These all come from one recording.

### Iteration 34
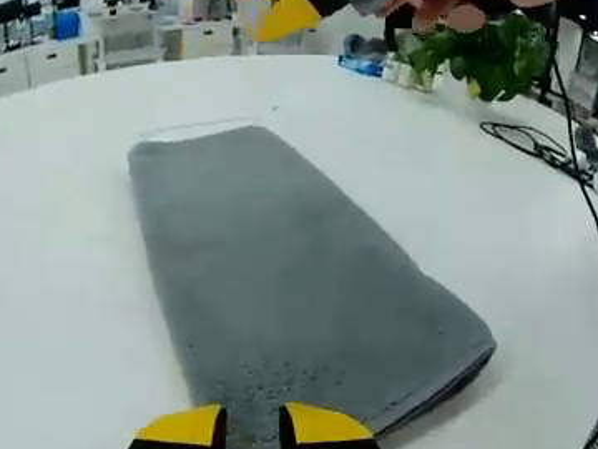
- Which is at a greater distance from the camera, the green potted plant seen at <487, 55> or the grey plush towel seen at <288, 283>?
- The green potted plant

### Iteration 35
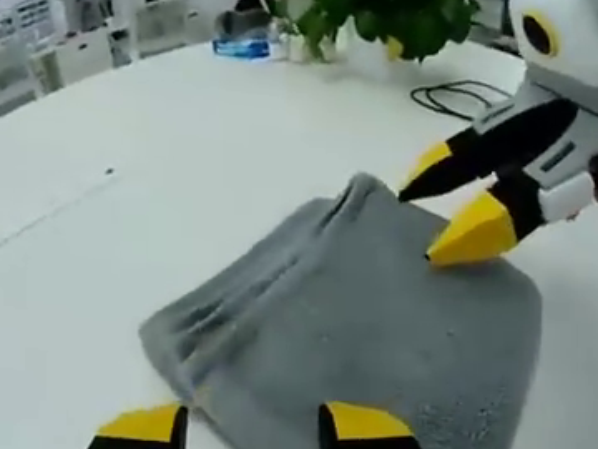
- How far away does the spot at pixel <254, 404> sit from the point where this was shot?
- About 131 millimetres
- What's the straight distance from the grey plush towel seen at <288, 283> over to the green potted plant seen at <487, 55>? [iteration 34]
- About 756 millimetres
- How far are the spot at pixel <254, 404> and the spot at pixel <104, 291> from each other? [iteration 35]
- About 154 millimetres
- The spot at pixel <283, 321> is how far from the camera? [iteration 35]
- About 180 millimetres
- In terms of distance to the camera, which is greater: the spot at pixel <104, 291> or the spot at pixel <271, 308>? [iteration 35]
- The spot at pixel <104, 291>
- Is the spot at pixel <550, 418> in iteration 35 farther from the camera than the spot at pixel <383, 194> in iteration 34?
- No
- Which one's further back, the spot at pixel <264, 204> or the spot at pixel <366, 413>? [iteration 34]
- The spot at pixel <264, 204>
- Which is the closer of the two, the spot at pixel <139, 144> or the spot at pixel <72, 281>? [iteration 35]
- The spot at pixel <72, 281>
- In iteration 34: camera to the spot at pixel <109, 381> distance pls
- About 165 millimetres
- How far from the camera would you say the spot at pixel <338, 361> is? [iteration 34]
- About 175 millimetres
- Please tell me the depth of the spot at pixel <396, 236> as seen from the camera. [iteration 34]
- About 315 millimetres
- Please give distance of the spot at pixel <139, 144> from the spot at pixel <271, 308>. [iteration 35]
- About 331 millimetres
